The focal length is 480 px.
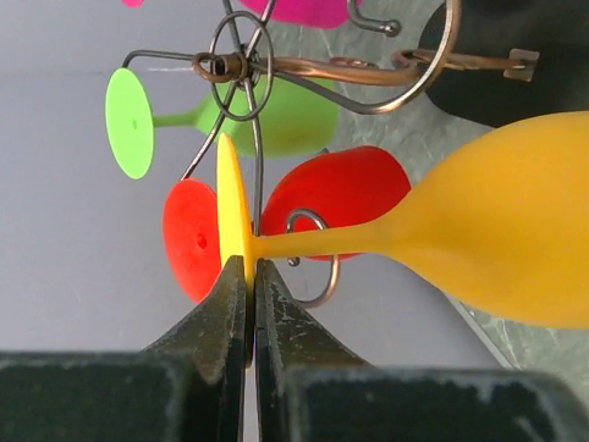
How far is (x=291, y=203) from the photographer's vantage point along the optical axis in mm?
313

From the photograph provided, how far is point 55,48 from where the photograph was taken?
0.558 m

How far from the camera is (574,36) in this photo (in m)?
0.398

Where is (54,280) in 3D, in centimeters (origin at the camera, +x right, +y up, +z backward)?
(-21.0, -5.2, -40.3)

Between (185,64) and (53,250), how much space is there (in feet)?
1.246

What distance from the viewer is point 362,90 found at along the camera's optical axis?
0.595 m

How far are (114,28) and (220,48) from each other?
0.575 feet

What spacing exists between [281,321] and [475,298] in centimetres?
9.8

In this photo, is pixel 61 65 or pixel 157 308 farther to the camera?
pixel 61 65

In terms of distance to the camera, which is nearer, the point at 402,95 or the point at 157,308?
the point at 402,95

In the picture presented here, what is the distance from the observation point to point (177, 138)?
1.939 ft

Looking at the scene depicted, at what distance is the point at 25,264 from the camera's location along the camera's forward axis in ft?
1.315

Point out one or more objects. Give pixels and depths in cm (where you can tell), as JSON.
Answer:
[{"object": "stem", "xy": [357, 239], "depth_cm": 15.7}, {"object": "scroll curl", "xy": [335, 274]}, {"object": "red glass", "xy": [339, 184]}]

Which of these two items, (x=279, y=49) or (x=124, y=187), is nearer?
(x=124, y=187)

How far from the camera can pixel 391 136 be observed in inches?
22.65

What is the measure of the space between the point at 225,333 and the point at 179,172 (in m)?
0.491

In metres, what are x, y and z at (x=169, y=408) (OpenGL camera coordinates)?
(-0.008, -0.012, -0.031)

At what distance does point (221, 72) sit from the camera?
247mm
